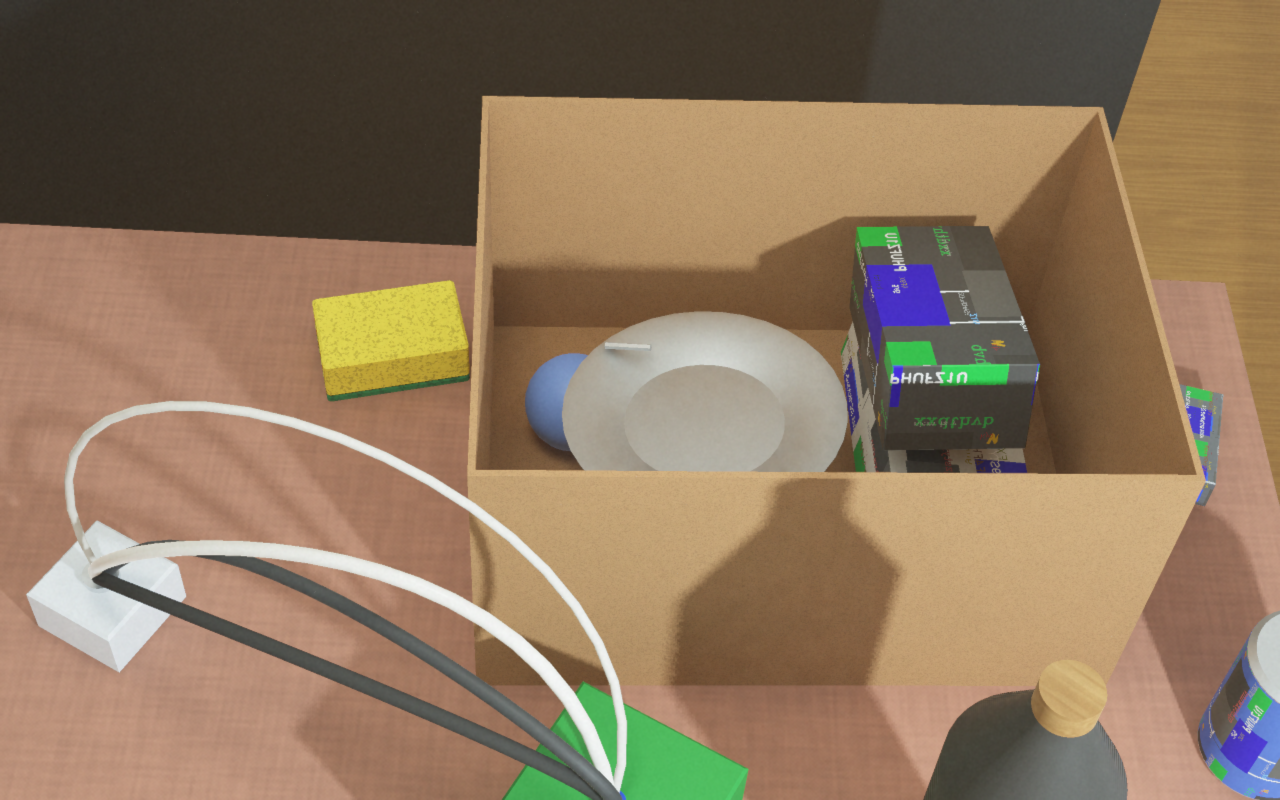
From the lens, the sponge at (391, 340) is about one hundred twenty-six centimetres away.
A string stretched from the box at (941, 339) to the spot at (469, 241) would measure eighty-five centimetres.
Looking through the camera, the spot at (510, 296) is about one hundred thirty centimetres away.
